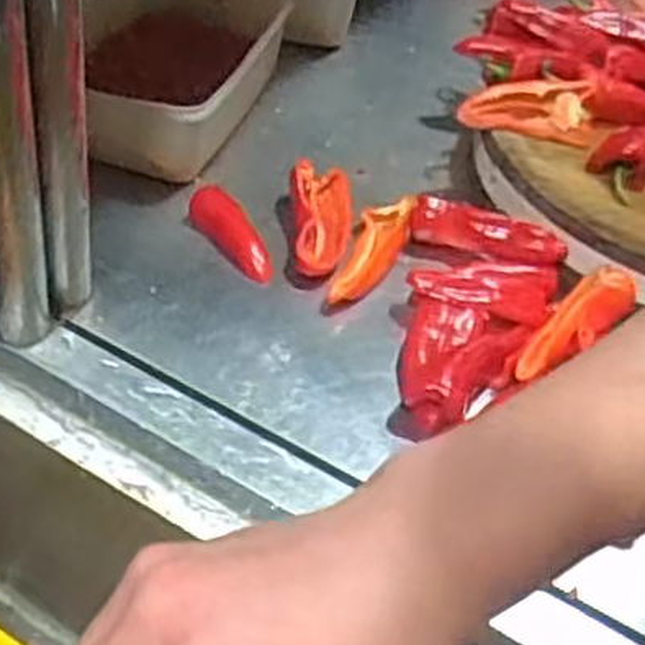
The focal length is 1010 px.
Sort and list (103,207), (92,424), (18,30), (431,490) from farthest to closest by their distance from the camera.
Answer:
(103,207)
(92,424)
(18,30)
(431,490)

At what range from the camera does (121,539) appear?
0.900 metres

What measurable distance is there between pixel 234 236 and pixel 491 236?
0.682 ft

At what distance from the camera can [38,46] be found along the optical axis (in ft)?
1.991

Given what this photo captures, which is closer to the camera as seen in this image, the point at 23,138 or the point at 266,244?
the point at 23,138

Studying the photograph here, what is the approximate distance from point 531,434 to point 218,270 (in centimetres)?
54.2

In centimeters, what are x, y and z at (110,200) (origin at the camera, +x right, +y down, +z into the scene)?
(-18.4, -10.6, 86.3)

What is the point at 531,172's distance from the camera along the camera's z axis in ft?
2.810

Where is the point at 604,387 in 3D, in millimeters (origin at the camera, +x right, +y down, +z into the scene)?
(80, 19, 296)

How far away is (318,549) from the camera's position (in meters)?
0.261

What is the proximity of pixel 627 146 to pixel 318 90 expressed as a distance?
31.4 centimetres

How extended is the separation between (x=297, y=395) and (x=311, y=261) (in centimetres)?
13.7

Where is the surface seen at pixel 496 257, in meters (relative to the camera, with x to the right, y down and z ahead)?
(0.141, -0.052, 0.836)

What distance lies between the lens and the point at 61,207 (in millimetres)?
687

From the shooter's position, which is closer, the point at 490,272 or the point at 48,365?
the point at 48,365

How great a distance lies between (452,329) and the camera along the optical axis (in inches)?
29.97

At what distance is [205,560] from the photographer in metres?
0.253

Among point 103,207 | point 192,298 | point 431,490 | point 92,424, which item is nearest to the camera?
point 431,490

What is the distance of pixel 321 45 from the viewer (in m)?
1.090

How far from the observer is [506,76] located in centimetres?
90.4

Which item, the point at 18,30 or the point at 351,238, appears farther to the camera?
the point at 351,238

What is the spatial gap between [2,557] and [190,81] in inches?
19.32

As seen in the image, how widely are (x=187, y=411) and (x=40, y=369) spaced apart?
0.367 ft
